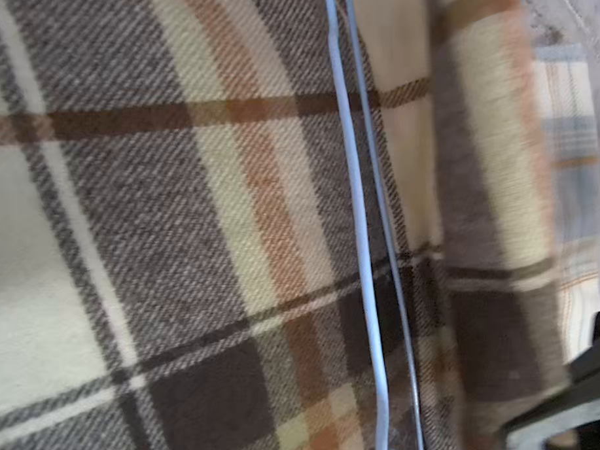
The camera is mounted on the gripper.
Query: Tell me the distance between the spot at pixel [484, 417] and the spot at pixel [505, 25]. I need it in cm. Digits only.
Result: 13.8
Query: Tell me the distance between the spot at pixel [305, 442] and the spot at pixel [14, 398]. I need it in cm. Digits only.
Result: 11.4
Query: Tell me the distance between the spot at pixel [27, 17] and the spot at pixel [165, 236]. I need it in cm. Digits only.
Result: 7.1
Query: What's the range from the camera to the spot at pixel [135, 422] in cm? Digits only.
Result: 16.5
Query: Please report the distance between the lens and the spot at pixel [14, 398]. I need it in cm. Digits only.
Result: 14.6
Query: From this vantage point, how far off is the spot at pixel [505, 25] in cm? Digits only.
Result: 14.3
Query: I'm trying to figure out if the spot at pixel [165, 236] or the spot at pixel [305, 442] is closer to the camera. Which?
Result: spot at pixel [165, 236]
